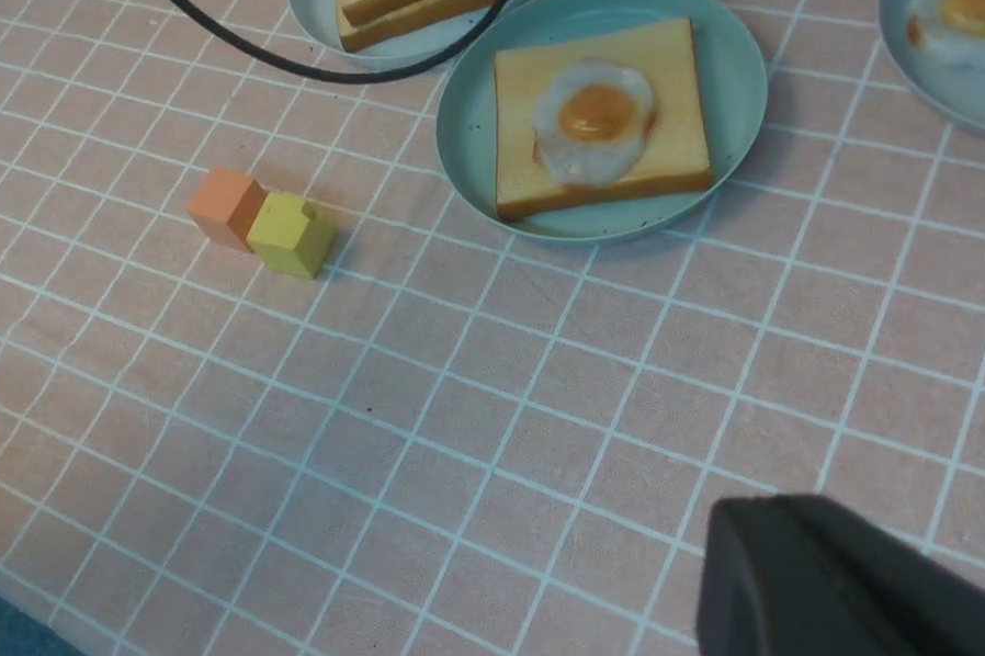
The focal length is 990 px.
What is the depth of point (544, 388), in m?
0.531
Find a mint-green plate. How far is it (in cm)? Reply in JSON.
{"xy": [598, 8], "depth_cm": 63.9}
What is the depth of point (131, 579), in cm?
55.2
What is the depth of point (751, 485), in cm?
47.4
